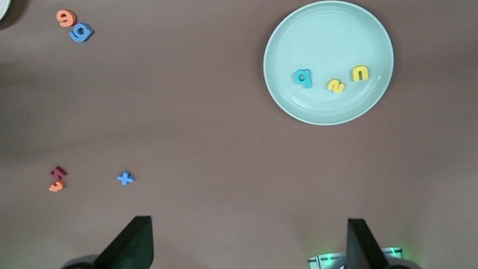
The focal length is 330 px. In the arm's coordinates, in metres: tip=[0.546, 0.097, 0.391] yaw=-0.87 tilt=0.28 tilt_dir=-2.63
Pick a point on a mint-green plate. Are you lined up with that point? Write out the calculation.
Mint-green plate: at (327, 38)
Spot straight below the gripper: (278, 49)
Error right in the image ≈ 0.075 m
Error up in the image ≈ 0.018 m
Image right, in the arm's axes = (cos(yaw), sin(yaw)) = (cos(-0.87), sin(-0.87)) = (0.645, -0.764)
Image up, in the arm's axes = (-sin(yaw), cos(yaw)) = (0.764, 0.645)
Move = error right * image right + error up * image up = 0.075 * (0.645, -0.764) + 0.018 * (0.764, 0.645) = (0.062, -0.046) m
Goal = tip + move = (0.546, 0.097) + (0.062, -0.046) = (0.608, 0.051) m
Length of the move = sqrt(0.062^2 + (-0.046)^2) = 0.077 m
Lined up (within 0.02 m)? 0.077 >= 0.02, so no
